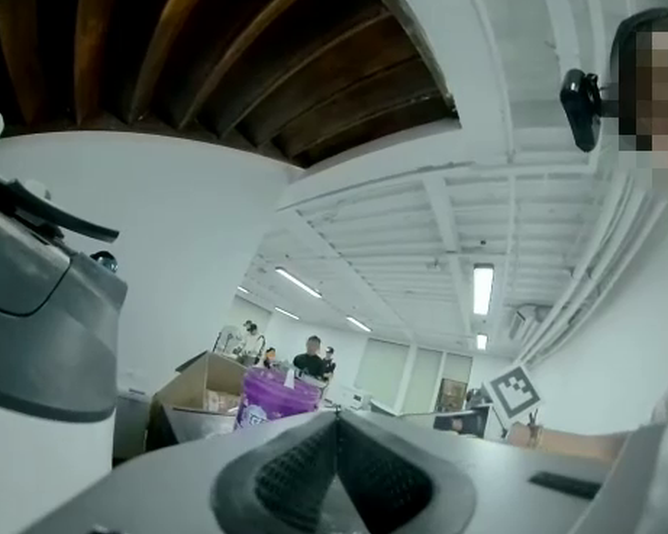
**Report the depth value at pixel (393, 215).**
2.19 meters.

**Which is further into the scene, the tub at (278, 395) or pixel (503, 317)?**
Pixel (503, 317).

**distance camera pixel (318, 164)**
1.78 meters.

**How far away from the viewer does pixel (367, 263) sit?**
3.19 meters.

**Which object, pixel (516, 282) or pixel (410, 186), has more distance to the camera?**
Pixel (516, 282).

